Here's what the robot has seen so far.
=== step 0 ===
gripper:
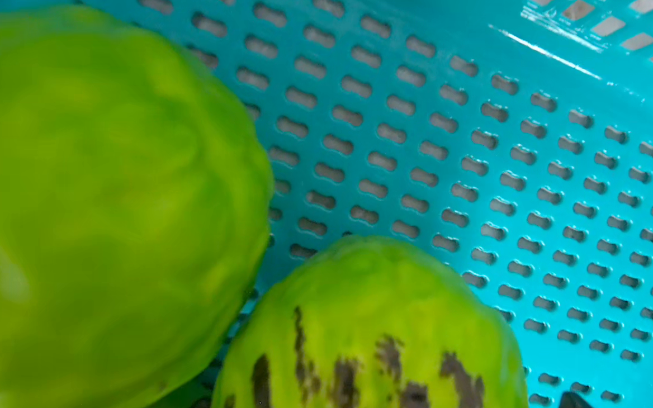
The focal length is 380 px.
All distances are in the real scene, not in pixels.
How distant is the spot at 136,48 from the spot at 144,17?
I get 4.7 cm.

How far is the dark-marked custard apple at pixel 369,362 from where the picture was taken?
Its depth is about 6.3 cm.

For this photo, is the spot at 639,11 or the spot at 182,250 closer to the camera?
I'd say the spot at 182,250.

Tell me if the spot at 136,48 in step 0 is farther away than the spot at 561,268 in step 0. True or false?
False

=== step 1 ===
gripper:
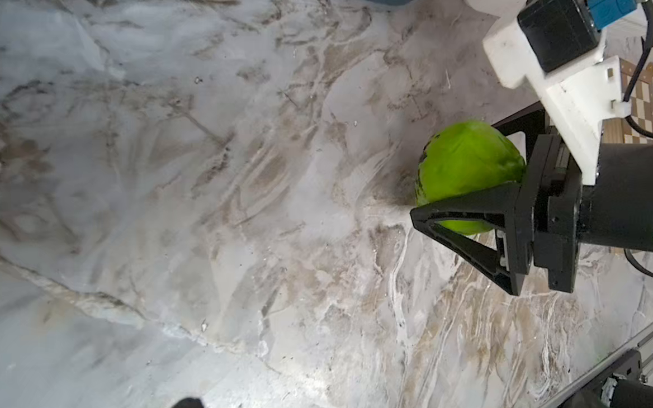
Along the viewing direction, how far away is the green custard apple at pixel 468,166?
The camera is 22.7 cm from the green custard apple at pixel 468,166.

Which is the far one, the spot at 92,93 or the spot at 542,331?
The spot at 542,331, I'd say.

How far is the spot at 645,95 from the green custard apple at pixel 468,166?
Roughly 44.1 cm in a straight line.

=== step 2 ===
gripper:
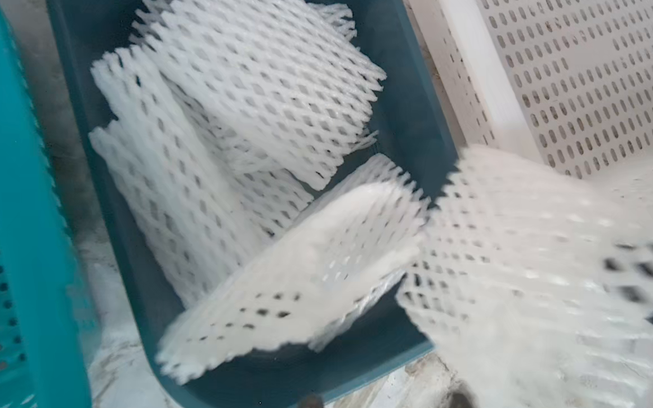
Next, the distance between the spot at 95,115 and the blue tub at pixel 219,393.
Around 12.7 cm.

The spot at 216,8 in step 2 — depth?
Approximately 18.6 cm.

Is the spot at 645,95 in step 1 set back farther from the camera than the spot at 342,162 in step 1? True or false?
True

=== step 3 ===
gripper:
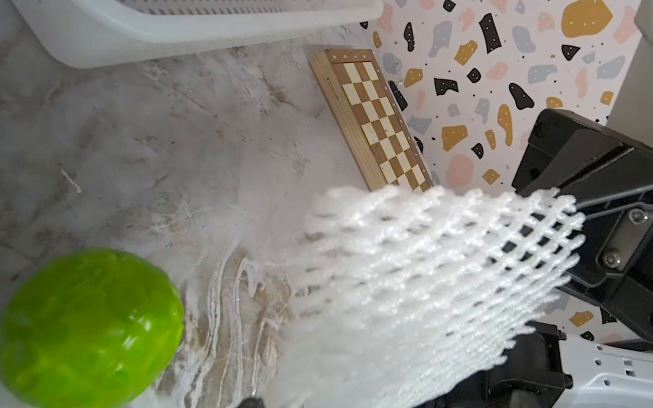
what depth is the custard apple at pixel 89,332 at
It's 18.1 cm away.

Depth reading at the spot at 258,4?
42.8 cm, roughly.

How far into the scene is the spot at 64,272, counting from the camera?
The spot at 64,272 sits about 19.9 cm away.

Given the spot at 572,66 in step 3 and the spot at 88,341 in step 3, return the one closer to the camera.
The nearer one is the spot at 88,341 in step 3.

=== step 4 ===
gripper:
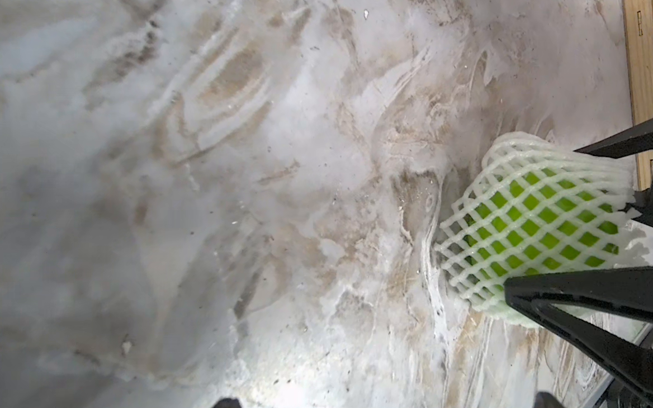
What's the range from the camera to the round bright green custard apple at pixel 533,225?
Approximately 16.1 cm.

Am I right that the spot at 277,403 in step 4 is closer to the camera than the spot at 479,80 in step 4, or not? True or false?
True

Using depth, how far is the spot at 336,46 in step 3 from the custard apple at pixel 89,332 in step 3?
That's roughly 44.9 cm.

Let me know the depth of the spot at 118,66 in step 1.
The depth is 20.3 cm.

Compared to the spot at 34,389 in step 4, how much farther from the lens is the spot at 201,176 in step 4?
I'd say 2.3 cm.

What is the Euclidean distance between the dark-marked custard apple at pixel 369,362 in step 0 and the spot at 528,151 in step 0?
About 9.2 cm.

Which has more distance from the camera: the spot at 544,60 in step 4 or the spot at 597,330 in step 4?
It's the spot at 544,60 in step 4.

